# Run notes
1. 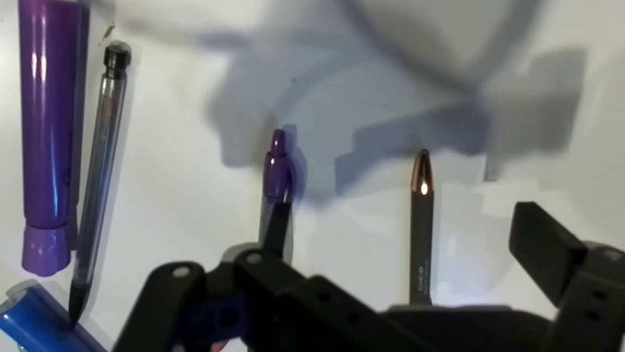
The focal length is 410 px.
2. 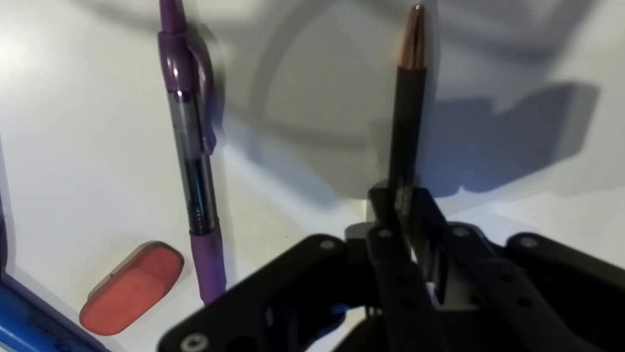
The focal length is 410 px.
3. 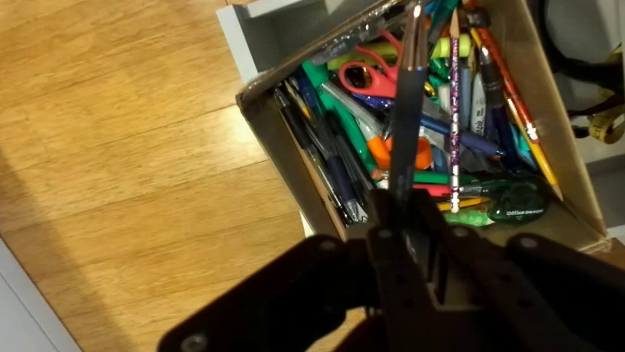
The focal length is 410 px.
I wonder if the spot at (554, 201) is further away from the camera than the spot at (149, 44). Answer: No.
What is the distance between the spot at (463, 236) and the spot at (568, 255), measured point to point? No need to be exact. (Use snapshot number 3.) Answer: Between the spot at (463, 236) and the spot at (568, 255), the distance is 3 centimetres.
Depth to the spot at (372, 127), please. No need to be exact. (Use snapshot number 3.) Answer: Relative to the camera, the spot at (372, 127) sits at a depth of 33 centimetres.
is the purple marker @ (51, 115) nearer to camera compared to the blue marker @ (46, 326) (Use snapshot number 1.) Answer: Yes.
